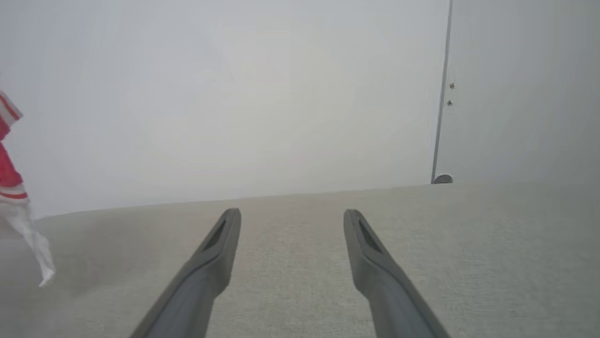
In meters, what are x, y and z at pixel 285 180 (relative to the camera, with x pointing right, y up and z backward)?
(-0.034, -0.029, -0.640)

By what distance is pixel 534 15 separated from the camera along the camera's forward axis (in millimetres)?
530

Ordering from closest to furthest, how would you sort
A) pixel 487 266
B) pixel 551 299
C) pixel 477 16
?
pixel 551 299 < pixel 487 266 < pixel 477 16

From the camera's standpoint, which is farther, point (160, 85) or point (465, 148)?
point (465, 148)

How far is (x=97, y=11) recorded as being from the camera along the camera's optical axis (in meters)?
0.51

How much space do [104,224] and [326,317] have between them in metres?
0.41

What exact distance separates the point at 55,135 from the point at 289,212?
661 mm

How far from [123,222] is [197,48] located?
36.6 centimetres

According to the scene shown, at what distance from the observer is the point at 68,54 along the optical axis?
0.55 metres

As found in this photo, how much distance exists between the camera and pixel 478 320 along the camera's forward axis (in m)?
0.21

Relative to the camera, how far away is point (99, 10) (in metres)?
0.51

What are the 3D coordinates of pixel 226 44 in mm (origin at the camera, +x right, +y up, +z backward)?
(-150, 254, -529)

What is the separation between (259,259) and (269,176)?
353mm

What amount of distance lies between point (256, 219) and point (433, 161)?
444 millimetres

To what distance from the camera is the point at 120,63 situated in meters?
0.55

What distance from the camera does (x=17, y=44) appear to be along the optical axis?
53.9 cm

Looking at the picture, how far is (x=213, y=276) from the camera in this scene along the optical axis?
0.259 feet

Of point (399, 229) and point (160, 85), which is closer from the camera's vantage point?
point (399, 229)

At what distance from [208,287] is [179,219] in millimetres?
373

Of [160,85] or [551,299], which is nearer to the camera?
[551,299]

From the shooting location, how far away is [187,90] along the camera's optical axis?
1.862 feet

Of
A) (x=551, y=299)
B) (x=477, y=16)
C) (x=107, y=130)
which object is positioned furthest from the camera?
(x=107, y=130)

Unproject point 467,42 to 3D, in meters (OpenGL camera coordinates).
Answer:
(0.351, 0.265, -0.557)
